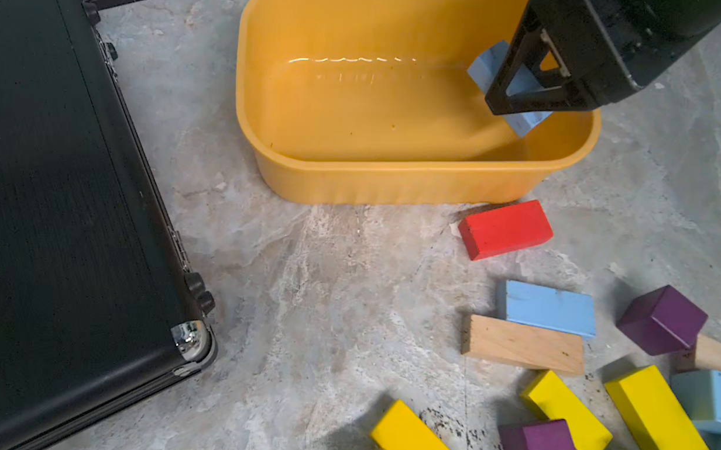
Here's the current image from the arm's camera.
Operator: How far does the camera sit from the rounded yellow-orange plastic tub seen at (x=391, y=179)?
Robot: 272 mm
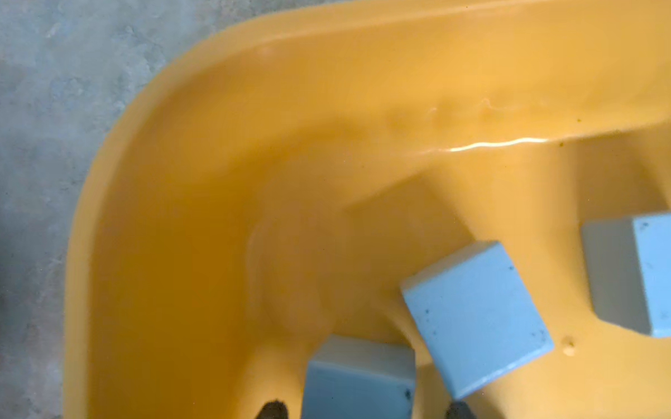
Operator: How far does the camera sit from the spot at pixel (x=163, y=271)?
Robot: 101 mm
